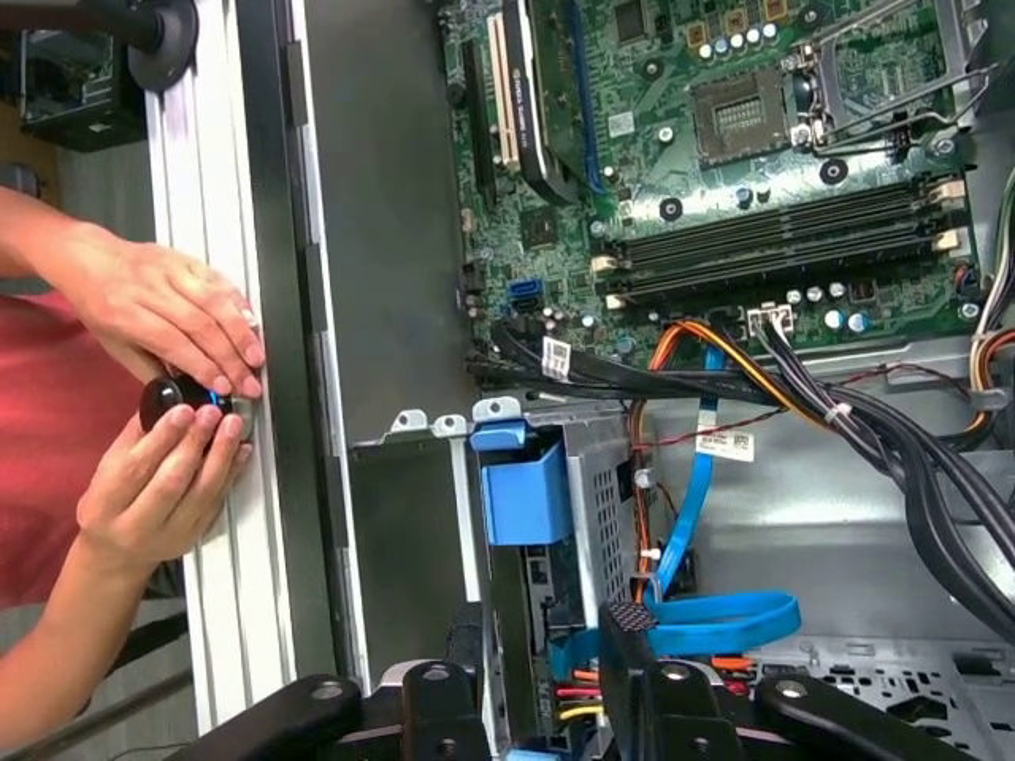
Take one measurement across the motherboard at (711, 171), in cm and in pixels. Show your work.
Real size ≈ 24.7 cm
Edges: (459, 189), (962, 154)
Size in the image = sqrt((962 - 459)^2 + (189 - 154)^2) = 504 px
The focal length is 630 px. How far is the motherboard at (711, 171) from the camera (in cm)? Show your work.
Depth = focal length * real size / size in the image = 630 * 24.7 / 504 = 30.9 cm
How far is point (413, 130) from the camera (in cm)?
32.4
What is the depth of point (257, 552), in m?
0.46
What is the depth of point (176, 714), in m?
1.46
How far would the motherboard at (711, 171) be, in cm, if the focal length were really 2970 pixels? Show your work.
Depth = focal length * real size / size in the image = 2970 * 24.7 / 504 = 145.6 cm
